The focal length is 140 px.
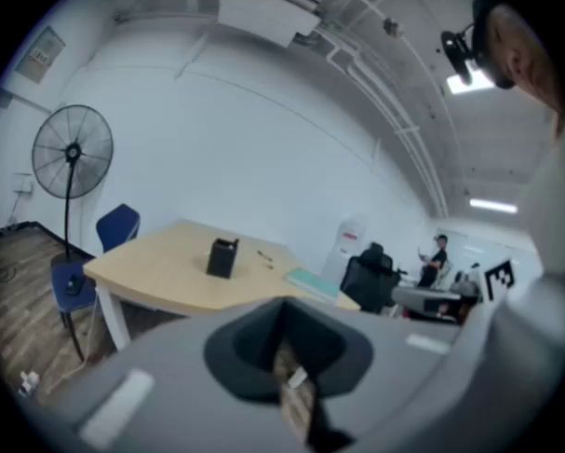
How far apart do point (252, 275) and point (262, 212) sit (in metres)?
0.801

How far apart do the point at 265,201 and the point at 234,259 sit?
0.892m

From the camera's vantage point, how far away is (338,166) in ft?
4.905

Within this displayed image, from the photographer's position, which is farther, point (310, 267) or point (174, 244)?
point (310, 267)

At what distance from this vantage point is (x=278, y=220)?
1357 millimetres

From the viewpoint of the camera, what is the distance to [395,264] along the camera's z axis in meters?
2.468

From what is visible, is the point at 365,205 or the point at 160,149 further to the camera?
the point at 365,205

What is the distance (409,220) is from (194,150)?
3743 millimetres

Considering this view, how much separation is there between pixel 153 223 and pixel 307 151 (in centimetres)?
160.1

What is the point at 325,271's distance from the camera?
164.3 centimetres

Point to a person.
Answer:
(438, 254)

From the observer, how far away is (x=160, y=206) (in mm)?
956

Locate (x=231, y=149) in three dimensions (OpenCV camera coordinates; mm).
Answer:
(-440, -663, 1083)

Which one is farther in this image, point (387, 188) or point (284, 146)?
point (387, 188)

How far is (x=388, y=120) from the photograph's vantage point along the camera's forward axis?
4.286 feet

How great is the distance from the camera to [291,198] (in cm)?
136.3

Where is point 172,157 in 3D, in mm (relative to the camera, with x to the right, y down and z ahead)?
(-908, -569, 920)

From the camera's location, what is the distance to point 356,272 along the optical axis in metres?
1.150
